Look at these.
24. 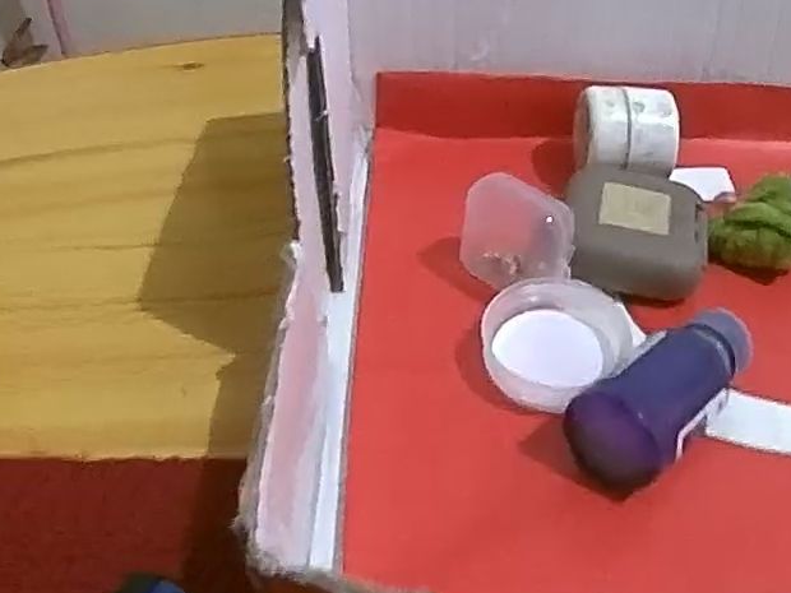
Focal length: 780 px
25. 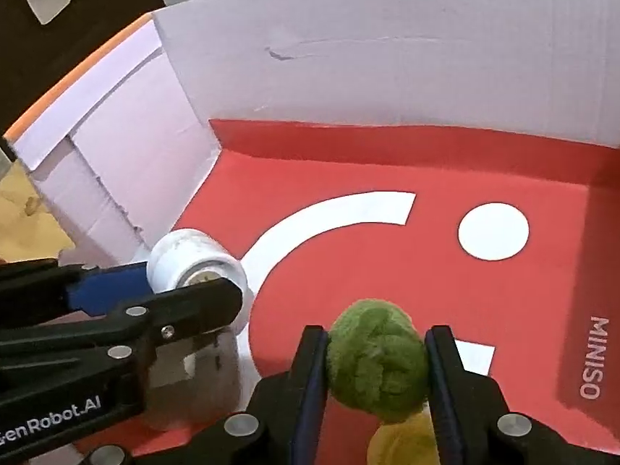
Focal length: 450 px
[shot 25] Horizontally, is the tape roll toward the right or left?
left

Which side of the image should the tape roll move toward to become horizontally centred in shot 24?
left

